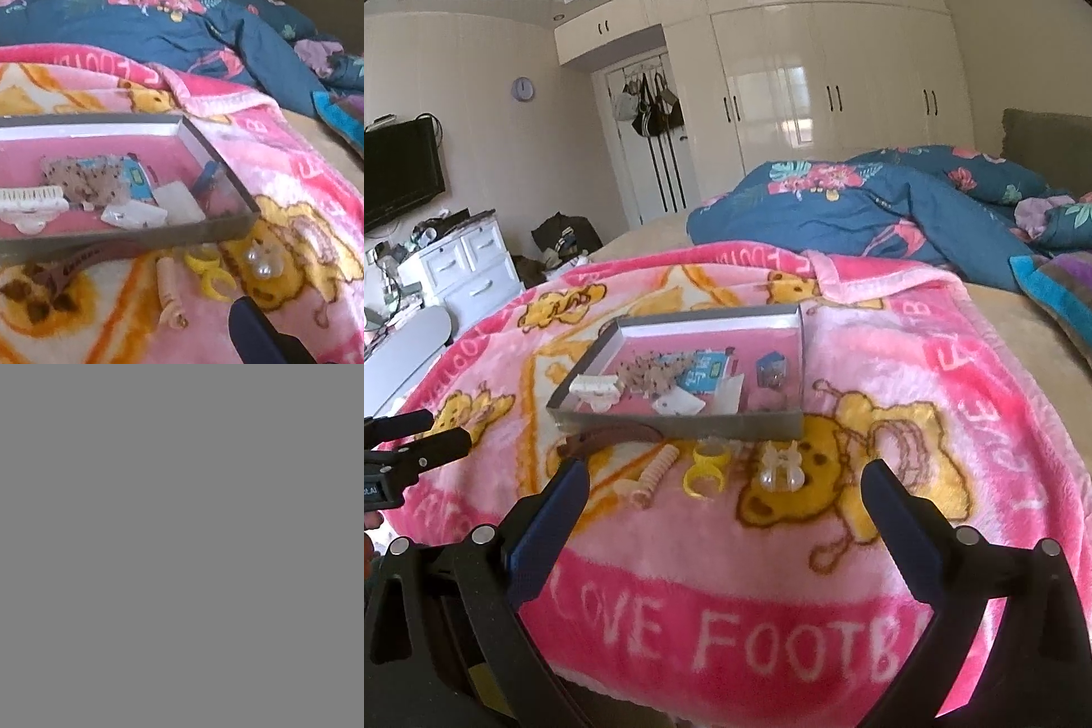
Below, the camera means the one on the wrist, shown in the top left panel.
Input: Has the point at (160, 306) got more than 10cm of space between it and the camera? Reply YES or NO.
Output: YES
Input: Range to the point at (262, 237), in cm? Reply in plain English.
Output: The picture puts the point at (262, 237) at a depth of 39.5cm.
Input: Depth of the point at (38, 180) minus depth of the point at (32, 316), in cm? Reply in plain English.
Output: The offset in depth of the point at (38, 180) relative to the point at (32, 316) is 13.4cm.
Input: Does the camera see the point at (84, 216) at a greater distance than the point at (153, 20)? Reply YES or NO.
Output: NO
Input: Guess how far the point at (134, 35) is from the lens. In cm, please. Reply in plain English.
Output: The z-distance from the camera to the point at (134, 35) is 64.6cm.
